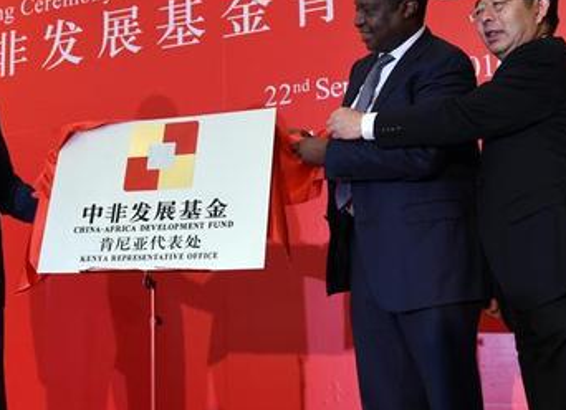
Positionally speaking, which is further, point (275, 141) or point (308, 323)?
point (308, 323)

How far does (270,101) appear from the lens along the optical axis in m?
3.56

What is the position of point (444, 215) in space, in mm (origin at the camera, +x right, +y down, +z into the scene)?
(333, 21, 1876)

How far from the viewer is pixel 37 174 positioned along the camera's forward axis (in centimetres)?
400

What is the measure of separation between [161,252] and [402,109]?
71 centimetres

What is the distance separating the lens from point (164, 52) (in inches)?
149

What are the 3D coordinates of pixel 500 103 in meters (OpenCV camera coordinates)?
(0.41, -0.19, 1.70)

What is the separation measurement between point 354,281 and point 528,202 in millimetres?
455

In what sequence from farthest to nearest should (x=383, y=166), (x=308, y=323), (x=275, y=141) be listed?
1. (x=308, y=323)
2. (x=275, y=141)
3. (x=383, y=166)

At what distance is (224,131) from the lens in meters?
2.28

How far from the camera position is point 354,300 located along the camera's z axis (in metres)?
1.98

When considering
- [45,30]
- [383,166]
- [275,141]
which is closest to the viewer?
[383,166]

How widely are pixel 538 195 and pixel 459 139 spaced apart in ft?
0.59

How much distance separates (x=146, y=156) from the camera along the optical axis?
2.32m

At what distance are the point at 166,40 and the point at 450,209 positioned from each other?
2213 mm

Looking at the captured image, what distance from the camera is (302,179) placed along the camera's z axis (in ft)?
7.81

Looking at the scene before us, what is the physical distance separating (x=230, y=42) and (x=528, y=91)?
214 cm

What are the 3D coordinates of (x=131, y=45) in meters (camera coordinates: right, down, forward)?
(-0.67, -0.70, 3.88)

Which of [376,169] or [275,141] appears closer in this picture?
[376,169]

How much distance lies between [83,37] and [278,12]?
97 cm

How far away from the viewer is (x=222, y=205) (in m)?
2.18

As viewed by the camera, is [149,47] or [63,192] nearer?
[63,192]

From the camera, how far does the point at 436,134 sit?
1755mm
